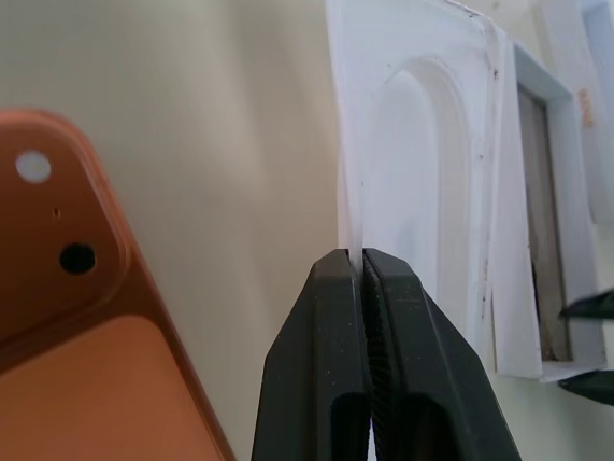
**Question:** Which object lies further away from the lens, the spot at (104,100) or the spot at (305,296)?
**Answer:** the spot at (104,100)

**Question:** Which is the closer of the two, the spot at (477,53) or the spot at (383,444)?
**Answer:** the spot at (383,444)

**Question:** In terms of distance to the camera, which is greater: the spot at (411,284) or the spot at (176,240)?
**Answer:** the spot at (176,240)

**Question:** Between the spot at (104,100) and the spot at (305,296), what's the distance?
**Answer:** about 76 millimetres

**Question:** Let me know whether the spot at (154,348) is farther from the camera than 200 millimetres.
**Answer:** nope

